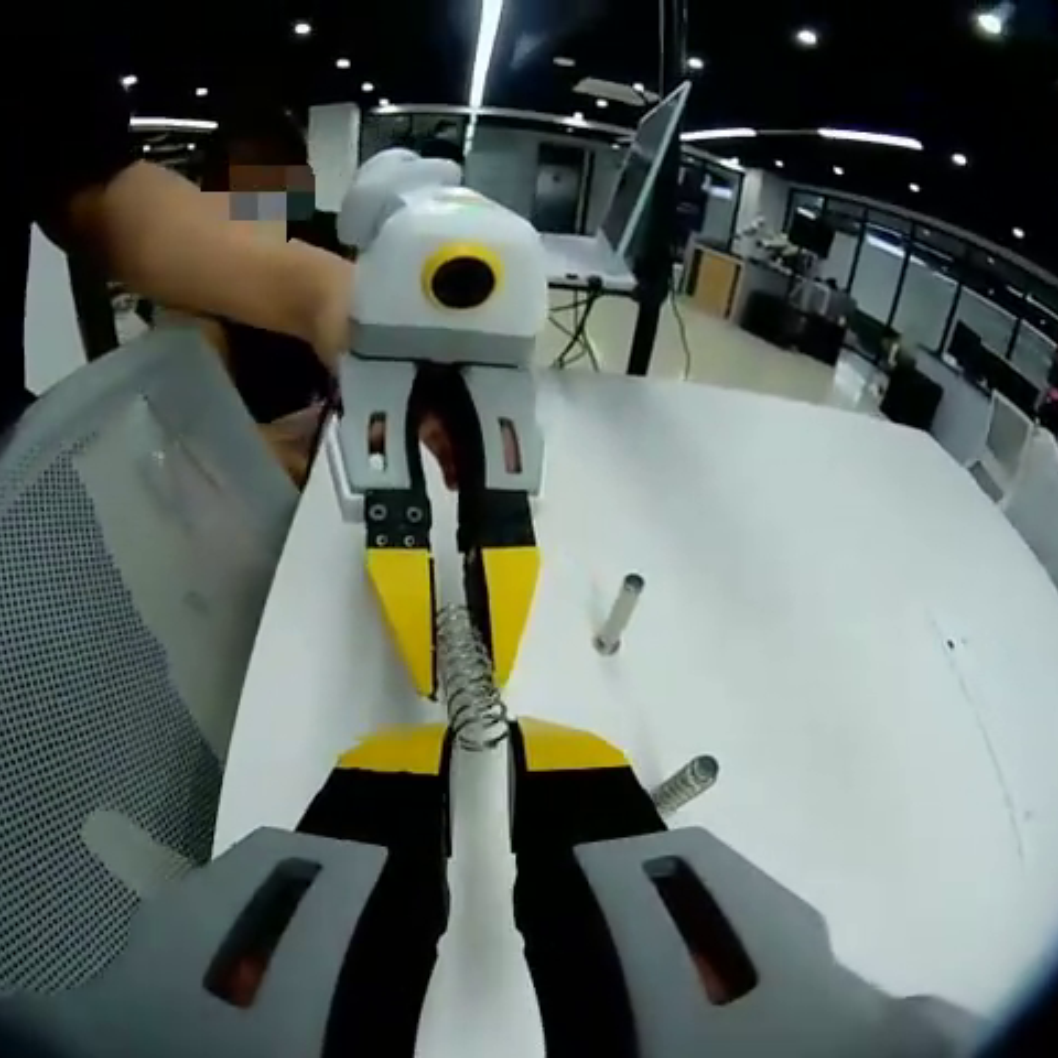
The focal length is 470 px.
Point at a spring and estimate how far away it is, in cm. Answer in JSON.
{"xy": [474, 704], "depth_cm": 12.8}
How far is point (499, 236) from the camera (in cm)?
13.3
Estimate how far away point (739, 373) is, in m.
2.913
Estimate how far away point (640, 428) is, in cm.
48.6
